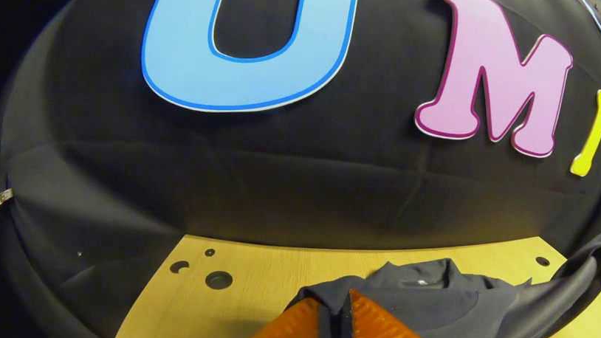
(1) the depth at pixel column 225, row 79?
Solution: 0.279 m, roughly.
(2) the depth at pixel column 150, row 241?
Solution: 0.473 m, roughly.
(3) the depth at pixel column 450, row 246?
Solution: 0.466 m, roughly.
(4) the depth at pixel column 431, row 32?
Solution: 0.238 m, roughly.
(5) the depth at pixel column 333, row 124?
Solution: 0.315 m, roughly.
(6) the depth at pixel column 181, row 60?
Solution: 0.265 m, roughly.
